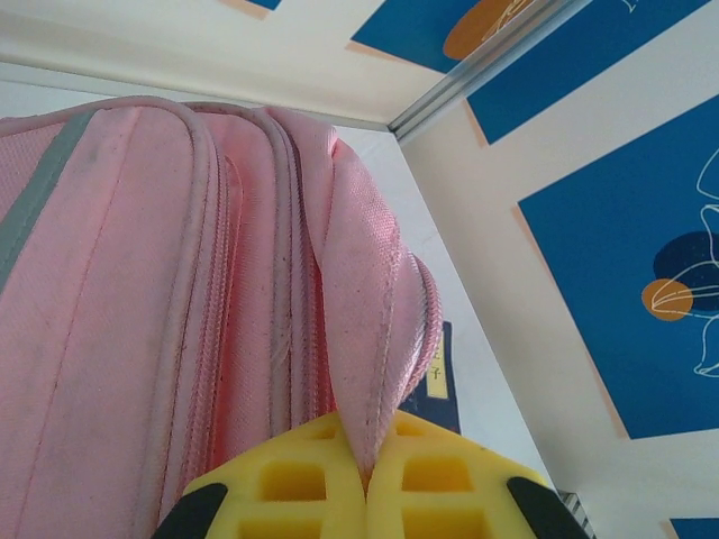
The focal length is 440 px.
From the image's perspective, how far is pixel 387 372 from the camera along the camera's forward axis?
0.074 metres

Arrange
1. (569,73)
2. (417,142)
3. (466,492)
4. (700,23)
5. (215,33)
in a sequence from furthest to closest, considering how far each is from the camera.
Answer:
(417,142) → (569,73) → (700,23) → (215,33) → (466,492)

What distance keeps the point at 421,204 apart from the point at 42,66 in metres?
0.556

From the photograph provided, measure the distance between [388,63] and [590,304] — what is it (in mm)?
488

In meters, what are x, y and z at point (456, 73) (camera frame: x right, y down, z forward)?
(0.165, -0.334, 0.753)

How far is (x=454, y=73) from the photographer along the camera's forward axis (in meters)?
0.754

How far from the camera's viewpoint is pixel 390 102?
0.771 metres

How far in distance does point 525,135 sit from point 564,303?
0.933 feet

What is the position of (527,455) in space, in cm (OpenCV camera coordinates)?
(26.5, 29.5, 69.5)

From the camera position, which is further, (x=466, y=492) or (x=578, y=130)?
(x=578, y=130)

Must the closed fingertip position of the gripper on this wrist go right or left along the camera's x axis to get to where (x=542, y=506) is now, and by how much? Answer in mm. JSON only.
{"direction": "right", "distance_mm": 22}

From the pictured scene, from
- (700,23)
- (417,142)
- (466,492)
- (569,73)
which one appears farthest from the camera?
(417,142)

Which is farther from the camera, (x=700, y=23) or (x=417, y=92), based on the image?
(x=417, y=92)

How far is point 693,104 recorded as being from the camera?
0.583 metres

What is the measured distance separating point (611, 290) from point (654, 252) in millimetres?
80

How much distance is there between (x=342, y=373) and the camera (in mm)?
76

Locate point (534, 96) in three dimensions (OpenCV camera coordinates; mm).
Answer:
(280, -279, 707)

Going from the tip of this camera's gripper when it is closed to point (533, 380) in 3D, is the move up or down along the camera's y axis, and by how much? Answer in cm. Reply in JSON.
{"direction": "down", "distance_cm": 16.0}

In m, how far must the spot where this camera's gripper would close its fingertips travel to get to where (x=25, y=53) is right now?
0.493

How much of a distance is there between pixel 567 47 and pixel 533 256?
0.326 metres

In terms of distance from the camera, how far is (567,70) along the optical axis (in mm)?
670

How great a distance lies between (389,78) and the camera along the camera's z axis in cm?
69.4

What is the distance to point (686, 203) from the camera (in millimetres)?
602

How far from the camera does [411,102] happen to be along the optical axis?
802 mm

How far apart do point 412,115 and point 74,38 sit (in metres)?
0.555

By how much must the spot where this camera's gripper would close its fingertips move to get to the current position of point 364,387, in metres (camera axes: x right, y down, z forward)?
(-0.001, -0.015, -0.019)

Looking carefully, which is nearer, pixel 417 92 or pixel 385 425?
pixel 385 425
